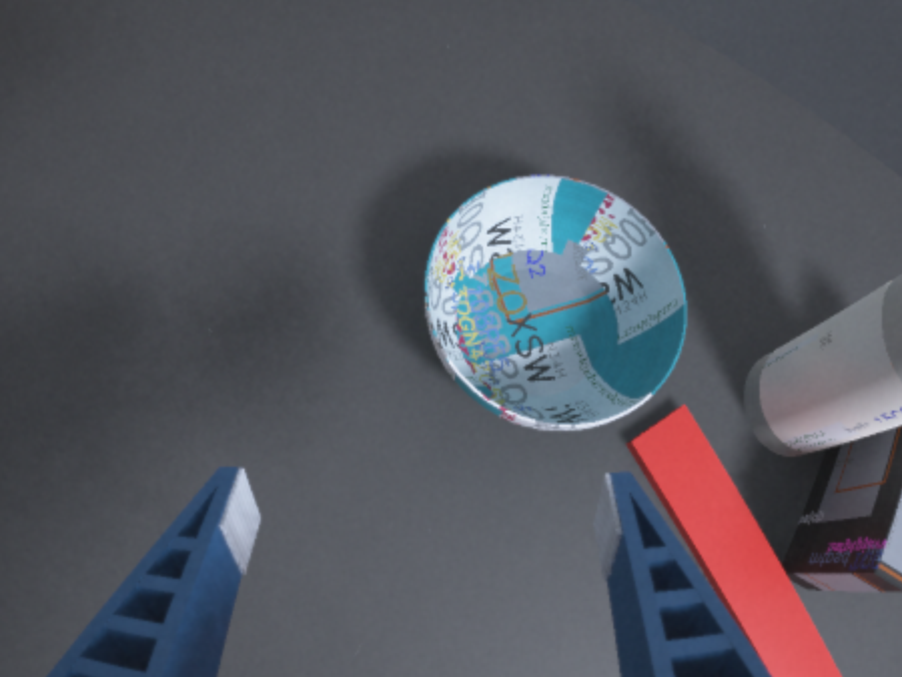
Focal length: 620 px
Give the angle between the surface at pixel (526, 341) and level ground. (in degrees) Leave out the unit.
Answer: 0
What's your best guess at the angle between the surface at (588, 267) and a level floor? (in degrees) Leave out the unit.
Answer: 49
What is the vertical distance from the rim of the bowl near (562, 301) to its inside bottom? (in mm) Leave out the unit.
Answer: 46
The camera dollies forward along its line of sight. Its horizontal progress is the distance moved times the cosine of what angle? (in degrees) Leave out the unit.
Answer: 71
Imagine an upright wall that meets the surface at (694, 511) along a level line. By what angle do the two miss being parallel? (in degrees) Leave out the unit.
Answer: 90
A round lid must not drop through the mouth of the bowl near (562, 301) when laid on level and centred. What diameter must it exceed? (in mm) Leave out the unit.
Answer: 103
